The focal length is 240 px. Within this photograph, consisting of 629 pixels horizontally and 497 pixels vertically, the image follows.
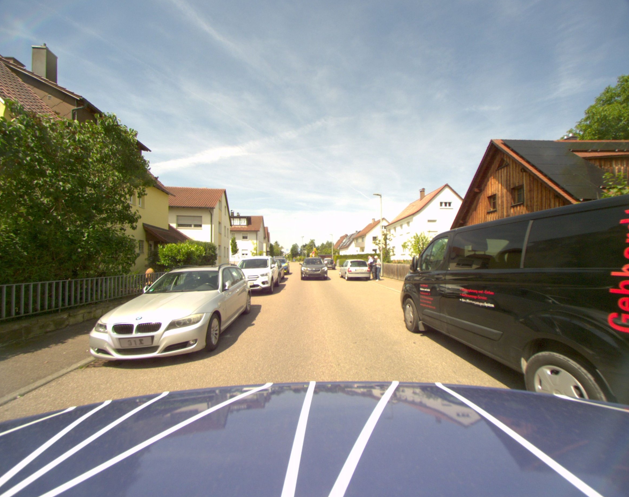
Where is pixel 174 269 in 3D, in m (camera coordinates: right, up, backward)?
(-6.36, -0.99, -11.02)

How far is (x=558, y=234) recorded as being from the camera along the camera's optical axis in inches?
84.6

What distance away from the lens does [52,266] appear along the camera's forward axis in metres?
5.28

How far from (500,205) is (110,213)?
21666mm

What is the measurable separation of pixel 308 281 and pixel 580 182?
52.1 ft

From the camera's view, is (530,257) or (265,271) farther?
(265,271)

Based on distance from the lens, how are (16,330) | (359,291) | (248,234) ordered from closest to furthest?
(16,330) < (359,291) < (248,234)

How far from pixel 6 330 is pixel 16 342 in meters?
0.71

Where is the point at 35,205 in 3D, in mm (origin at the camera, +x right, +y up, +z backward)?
(-6107, 922, -5359)

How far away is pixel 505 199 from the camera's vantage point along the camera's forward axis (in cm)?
1695

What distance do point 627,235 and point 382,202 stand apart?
1732 centimetres

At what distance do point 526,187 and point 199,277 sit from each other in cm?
1904

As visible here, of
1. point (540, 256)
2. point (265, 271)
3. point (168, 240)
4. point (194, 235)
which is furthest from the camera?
point (194, 235)

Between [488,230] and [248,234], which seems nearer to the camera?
[488,230]

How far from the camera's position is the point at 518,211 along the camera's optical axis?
15899 millimetres

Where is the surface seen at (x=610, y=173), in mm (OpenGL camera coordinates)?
(16411, 4123, -13920)

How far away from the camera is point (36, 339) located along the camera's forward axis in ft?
15.2

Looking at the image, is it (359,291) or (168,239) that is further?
(168,239)

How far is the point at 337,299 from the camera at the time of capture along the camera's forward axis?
376 inches

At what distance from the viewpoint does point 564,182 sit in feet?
42.8

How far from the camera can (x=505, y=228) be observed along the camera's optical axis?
16.9 meters

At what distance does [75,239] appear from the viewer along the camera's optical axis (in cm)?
614

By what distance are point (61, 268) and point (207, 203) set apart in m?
21.6
